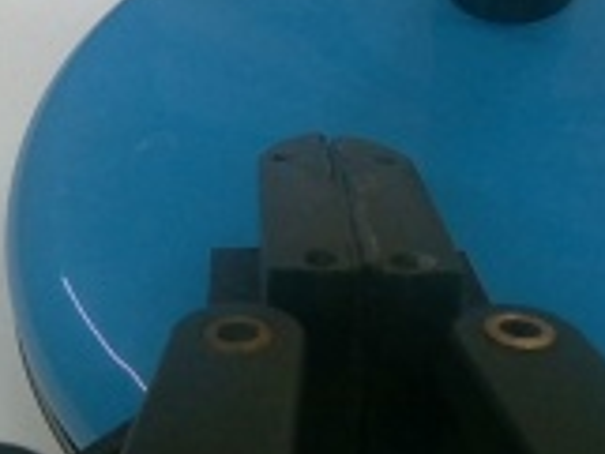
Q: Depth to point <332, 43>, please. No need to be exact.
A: approx. 0.14 m
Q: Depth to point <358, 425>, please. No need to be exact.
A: approx. 0.08 m
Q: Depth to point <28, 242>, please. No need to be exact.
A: approx. 0.12 m
